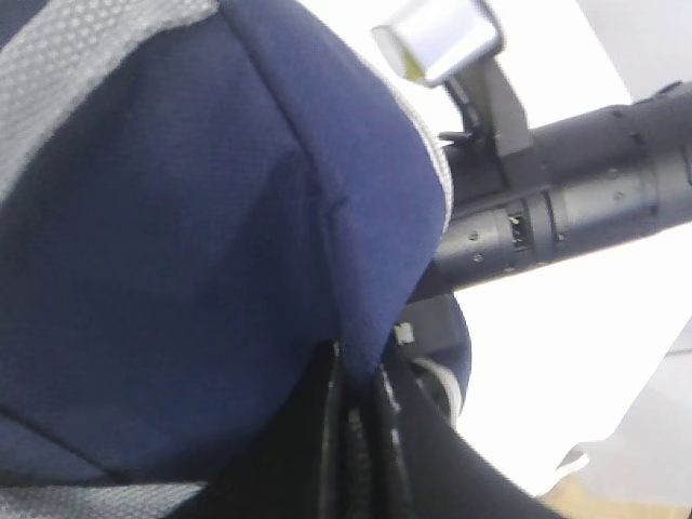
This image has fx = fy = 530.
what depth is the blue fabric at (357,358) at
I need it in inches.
4.2
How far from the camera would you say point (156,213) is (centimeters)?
12.4
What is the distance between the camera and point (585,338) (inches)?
20.4
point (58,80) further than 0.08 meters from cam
yes
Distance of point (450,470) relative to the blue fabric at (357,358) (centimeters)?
3.8
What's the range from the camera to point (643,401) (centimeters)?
102.8
